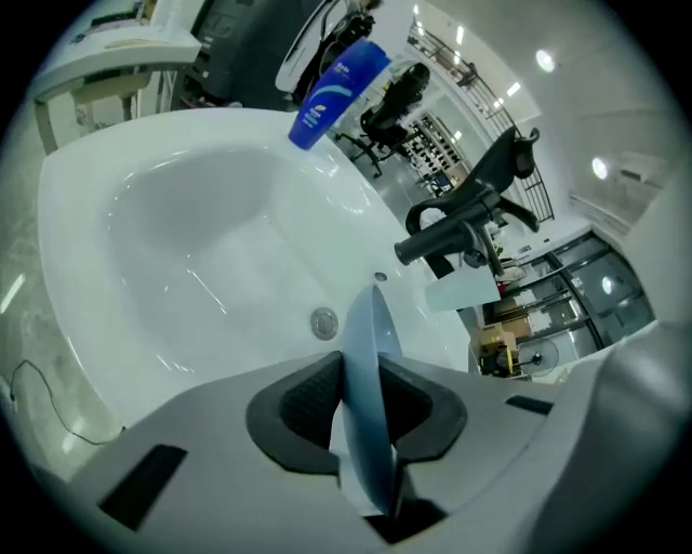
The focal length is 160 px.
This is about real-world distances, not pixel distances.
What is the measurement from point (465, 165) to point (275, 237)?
5.631 meters

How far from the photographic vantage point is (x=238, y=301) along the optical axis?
196mm

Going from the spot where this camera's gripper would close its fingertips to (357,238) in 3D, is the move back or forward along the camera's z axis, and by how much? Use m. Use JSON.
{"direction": "forward", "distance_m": 0.140}

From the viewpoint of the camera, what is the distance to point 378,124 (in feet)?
3.829

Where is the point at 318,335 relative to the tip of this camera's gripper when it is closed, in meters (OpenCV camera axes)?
(-0.060, 0.047, 0.149)

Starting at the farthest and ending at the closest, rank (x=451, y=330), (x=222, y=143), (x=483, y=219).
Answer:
1. (x=451, y=330)
2. (x=483, y=219)
3. (x=222, y=143)

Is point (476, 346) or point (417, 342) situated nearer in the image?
point (417, 342)

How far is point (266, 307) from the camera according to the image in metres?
0.219

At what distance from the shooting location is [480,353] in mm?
2342

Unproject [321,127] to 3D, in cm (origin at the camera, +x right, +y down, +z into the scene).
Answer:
(-4.0, -21.1, 18.3)

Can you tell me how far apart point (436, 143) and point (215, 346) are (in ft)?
18.513

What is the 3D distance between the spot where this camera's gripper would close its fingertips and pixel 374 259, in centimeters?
17.3

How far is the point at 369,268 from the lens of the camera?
0.874 ft

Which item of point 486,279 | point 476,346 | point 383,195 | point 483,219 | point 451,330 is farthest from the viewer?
point 476,346

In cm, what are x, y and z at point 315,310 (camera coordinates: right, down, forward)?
(-5.8, 5.7, 26.6)

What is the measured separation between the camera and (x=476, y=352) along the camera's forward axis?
223.6 centimetres

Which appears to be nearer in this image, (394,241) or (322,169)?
(322,169)

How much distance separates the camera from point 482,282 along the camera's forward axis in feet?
0.727

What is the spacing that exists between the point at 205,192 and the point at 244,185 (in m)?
0.054

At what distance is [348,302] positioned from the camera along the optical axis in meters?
0.294

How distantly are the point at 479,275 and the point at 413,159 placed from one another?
4.920 metres

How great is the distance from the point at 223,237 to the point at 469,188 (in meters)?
0.842

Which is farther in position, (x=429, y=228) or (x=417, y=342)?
(x=417, y=342)

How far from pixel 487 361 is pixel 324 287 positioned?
3337 mm

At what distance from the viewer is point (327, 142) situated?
0.842ft

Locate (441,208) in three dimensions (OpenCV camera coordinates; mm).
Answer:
(397, -292, 626)

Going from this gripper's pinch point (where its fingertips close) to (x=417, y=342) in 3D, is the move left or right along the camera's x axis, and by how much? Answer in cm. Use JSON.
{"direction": "right", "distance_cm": 12.3}
